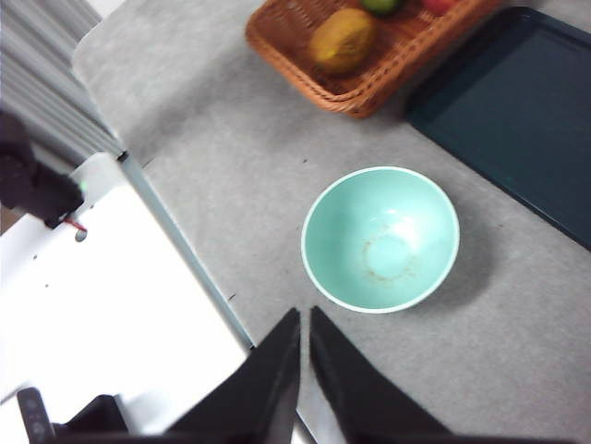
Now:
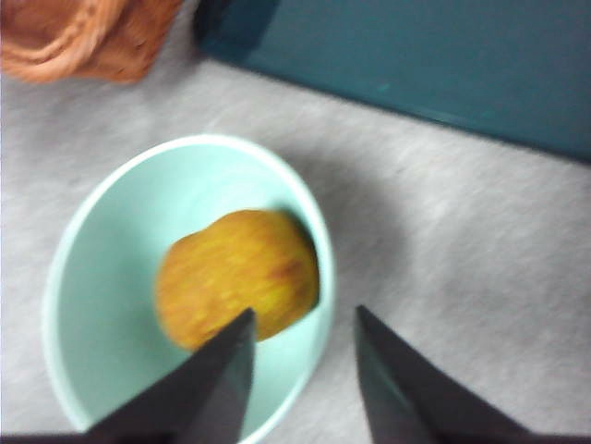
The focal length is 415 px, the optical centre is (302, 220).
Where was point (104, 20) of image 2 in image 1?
[374, 93]
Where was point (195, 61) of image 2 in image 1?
[399, 120]
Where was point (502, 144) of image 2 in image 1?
[563, 234]
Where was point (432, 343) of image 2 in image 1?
[485, 318]
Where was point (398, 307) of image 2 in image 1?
[473, 294]
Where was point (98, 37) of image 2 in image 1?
[367, 99]
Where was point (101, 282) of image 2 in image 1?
[324, 221]
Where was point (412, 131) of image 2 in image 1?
[516, 207]
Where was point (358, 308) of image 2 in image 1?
on the gripper
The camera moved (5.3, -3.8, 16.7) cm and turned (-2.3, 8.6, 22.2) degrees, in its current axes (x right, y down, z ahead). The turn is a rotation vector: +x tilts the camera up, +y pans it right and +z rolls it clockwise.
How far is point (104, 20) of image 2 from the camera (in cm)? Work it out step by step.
Match in image 1: (374, 93)
Lens distortion: small
Corrected for the turn = (374, 93) rotated by (2.3, -8.6, -22.2) degrees = (256, 70)
Parallax in x = 256 - 104 = 152 px
Pixels from centre = 256 - 302 = -46 px
Depth = (focal length * move right - pixels from centre * move ahead) / parallax = (415 * 5.3 - (-46) * 16.7) / 152 = (2199.5 - (-768.2)) / 152 = 2967.7 / 152 = 19.5 cm
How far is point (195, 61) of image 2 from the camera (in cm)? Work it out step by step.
Match in image 1: (399, 120)
Lens distortion: small
Corrected for the turn = (399, 120) rotated by (2.3, -8.6, -22.2) degrees = (290, 87)
Parallax in x = 290 - 195 = 95 px
Pixels from centre = 290 - 302 = -12 px
Depth = (focal length * move right - pixels from centre * move ahead) / parallax = (415 * 5.3 - (-12) * 16.7) / 95 = (2199.5 - (-200.4)) / 95 = 2399.9 / 95 = 25.3 cm
